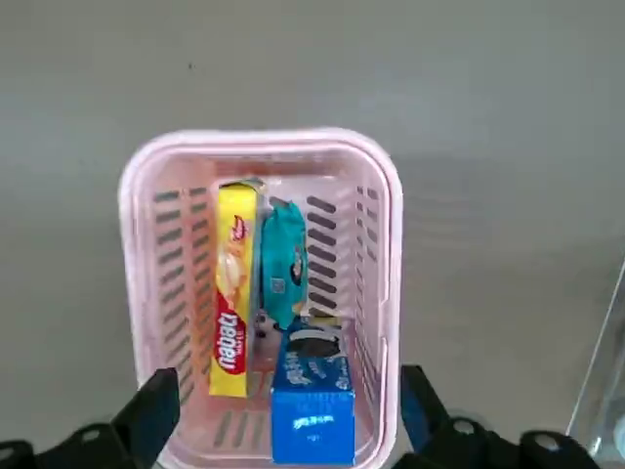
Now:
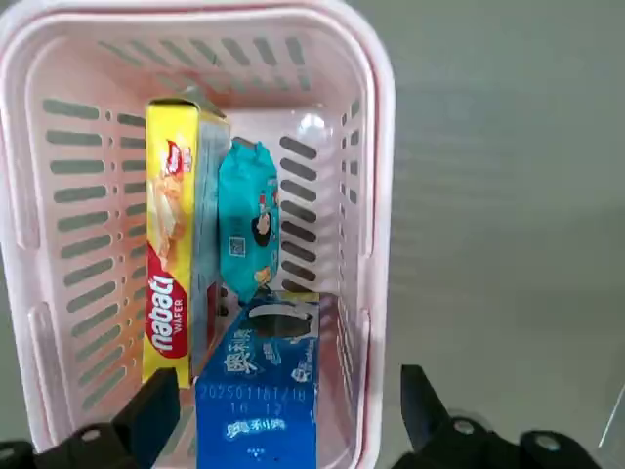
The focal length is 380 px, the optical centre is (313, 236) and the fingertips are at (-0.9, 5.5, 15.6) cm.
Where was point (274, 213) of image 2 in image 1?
[305, 257]
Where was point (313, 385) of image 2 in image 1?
[352, 391]
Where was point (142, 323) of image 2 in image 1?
[203, 347]
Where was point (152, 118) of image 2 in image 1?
[222, 199]
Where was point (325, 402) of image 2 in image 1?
[357, 402]
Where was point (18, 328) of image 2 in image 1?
[140, 359]
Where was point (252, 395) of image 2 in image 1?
[311, 399]
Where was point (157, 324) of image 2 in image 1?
[224, 349]
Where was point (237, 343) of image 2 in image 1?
[290, 362]
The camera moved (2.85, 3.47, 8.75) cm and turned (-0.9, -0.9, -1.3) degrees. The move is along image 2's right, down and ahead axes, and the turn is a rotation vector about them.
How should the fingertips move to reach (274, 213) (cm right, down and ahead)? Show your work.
Match in image 1: (305, 257)
Lens distortion: small
Without the rotation = (305, 257) rotated by (0.9, 0.9, 1.3) degrees = (311, 251)
Parallax in y = 251 - 213 = 38 px
Pixels from centre = 251 - 236 = 15 px
Depth = (focal length × move down - pixels from centre × move ahead) / parallax = (380 × 3.47 - 15 × 8.75) / 38 = (1318.6 - 131.25) / 38 = 1187.35 / 38 = 31.2 cm
Right of the camera = (x - centre x) × depth / focal length = (274 - 313) × 31.2 / 380 = -3.2 cm
Down from the camera = (y - centre y) × depth / focal length = (213 - 236) × 31.2 / 380 = -1.9 cm
Offset = (right, down, depth) - fingertips = (-3.2, -1.9, 31.2) - (-0.9, 5.5, 15.6) = (-2.3, -7.4, 15.6) cm
If I closed now, would that point be between the fingertips? no
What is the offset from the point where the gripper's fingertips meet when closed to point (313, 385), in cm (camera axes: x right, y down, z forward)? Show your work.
Match in image 1: (352, 391)
Lens distortion: small
Without the rotation = (352, 391) rotated by (0.9, 0.9, 1.3) degrees = (354, 385)
Parallax in x = 354 - 313 = 41 px
Pixels from centre = 354 - 313 = 41 px
Depth = (focal length × move right - pixels from centre × move ahead) / parallax = (380 × 2.85 - 41 × 8.75) / 41 = (1083 - 358.75) / 41 = 724.25 / 41 = 17.7 cm
Right of the camera = (x - centre x) × depth / focal length = (313 - 313) × 17.7 / 380 = 0.0 cm
Down from the camera = (y - centre y) × depth / focal length = (385 - 236) × 17.7 / 380 = 6.9 cm
Offset = (right, down, depth) - fingertips = (0.0, 6.9, 17.7) - (-0.9, 5.5, 15.6) = (0.9, 1.4, 2.1) cm
If I closed now, would that point be between the fingertips? no
